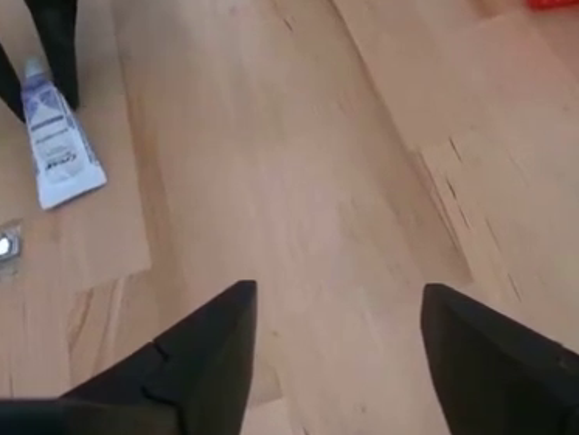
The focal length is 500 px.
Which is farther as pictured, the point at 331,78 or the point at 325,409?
the point at 331,78

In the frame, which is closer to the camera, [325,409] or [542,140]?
[325,409]

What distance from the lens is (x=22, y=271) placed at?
0.859 ft

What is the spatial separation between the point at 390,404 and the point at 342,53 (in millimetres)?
189

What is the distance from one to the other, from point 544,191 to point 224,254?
15.1 centimetres

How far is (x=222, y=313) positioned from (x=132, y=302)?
16.8 cm

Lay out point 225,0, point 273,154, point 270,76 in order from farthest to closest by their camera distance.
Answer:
point 225,0 > point 270,76 > point 273,154

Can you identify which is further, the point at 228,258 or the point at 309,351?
the point at 228,258

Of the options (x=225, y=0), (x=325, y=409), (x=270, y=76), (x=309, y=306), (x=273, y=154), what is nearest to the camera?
(x=325, y=409)

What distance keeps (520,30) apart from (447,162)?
0.094m

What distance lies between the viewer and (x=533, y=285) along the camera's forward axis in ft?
0.686

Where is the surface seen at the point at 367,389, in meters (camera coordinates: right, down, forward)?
(0.032, 0.069, 0.204)

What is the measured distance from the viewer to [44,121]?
0.939ft

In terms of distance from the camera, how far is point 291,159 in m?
0.261

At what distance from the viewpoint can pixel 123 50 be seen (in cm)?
32.2

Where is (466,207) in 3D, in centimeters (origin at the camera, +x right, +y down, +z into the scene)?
(8.2, -0.5, 23.1)

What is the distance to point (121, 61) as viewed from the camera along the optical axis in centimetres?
31.8

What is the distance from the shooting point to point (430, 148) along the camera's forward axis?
0.814 ft

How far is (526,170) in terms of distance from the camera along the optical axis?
233mm

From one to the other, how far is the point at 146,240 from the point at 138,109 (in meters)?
0.086

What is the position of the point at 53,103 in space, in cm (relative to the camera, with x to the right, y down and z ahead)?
(-13.4, -6.5, 29.0)

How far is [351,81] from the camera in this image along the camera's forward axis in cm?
27.6

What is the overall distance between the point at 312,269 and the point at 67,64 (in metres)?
0.188
